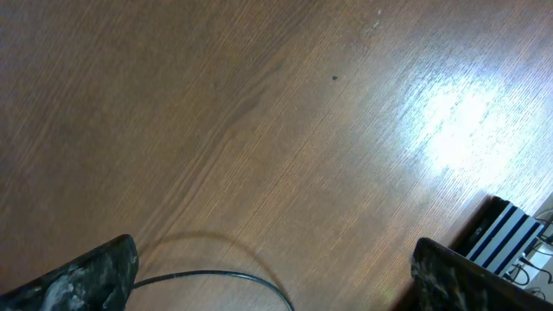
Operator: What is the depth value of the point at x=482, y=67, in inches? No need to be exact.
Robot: 13 in.
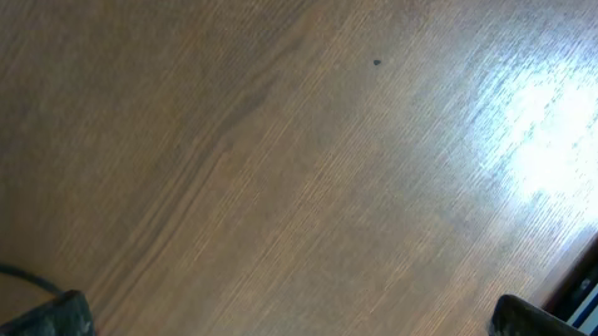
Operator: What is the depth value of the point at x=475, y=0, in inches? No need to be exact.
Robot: 13 in.
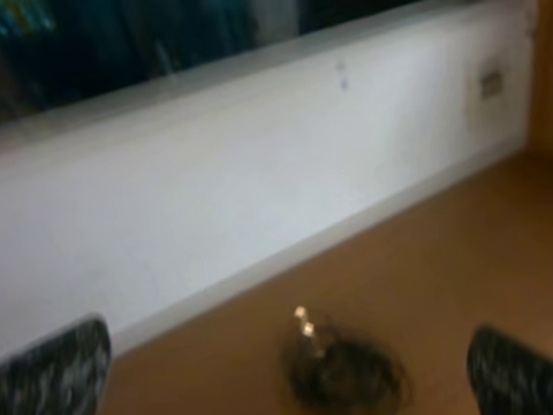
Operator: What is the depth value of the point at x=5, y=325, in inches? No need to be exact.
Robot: 24 in.
